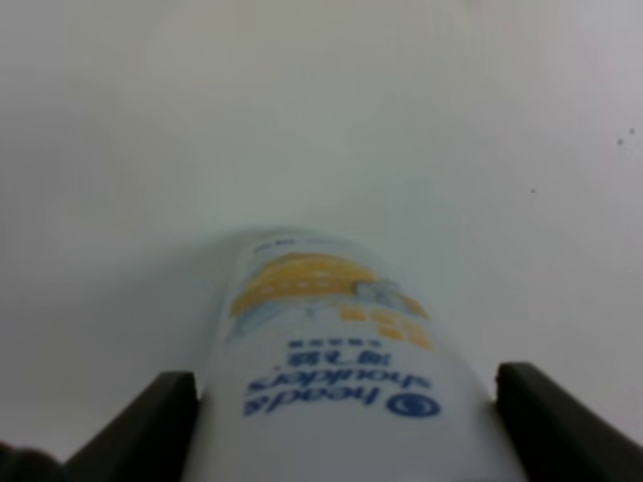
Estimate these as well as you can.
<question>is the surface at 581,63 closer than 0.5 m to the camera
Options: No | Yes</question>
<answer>Yes</answer>
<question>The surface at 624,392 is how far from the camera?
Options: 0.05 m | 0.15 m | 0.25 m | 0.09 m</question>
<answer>0.25 m</answer>
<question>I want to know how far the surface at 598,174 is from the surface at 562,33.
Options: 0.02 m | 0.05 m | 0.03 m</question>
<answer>0.05 m</answer>
